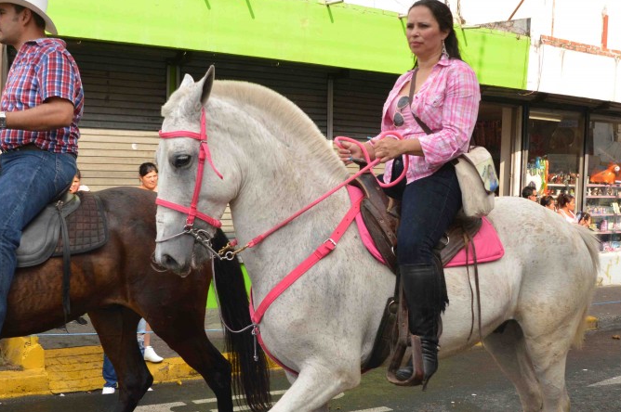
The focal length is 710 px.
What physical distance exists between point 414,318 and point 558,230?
129 cm

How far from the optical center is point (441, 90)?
3574mm

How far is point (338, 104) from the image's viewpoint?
1313 cm

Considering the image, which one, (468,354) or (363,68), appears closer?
(468,354)

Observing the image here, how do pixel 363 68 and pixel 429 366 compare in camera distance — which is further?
pixel 363 68

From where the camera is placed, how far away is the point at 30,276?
4.03m

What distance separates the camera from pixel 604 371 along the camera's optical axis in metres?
8.23

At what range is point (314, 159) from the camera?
11.4 ft

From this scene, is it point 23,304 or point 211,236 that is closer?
point 211,236

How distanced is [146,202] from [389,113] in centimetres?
180

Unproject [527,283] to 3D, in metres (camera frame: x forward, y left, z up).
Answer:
(4.05, -1.23, -0.44)

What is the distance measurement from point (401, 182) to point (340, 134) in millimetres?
9182

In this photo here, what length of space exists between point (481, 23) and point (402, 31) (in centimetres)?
442

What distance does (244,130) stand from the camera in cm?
327

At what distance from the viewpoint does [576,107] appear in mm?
17010

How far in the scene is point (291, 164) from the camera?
3378 millimetres

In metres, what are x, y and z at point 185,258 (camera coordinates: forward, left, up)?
(3.00, 0.53, -0.22)

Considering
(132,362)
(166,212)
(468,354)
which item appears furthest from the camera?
(468,354)

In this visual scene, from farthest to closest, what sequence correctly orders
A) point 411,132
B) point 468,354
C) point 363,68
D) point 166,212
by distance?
1. point 363,68
2. point 468,354
3. point 411,132
4. point 166,212

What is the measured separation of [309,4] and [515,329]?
8.32m

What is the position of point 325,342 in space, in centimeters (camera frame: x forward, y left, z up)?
(318, -7, -62)

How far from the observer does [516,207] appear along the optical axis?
422cm

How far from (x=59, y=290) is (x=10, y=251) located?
17.0 inches
